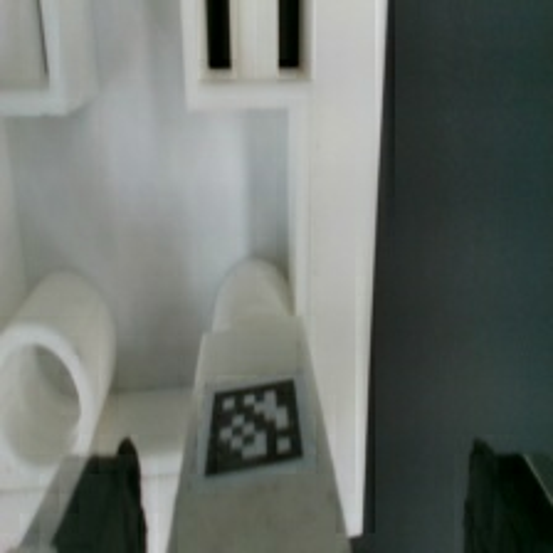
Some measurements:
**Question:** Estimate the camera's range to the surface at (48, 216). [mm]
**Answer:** 139 mm

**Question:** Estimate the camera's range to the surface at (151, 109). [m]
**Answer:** 0.135 m

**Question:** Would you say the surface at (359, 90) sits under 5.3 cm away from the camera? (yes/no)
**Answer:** No

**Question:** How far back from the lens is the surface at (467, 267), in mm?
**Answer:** 163 mm

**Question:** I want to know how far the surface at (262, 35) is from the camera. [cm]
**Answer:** 12.1 cm

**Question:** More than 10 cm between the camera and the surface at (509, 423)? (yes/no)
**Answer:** Yes

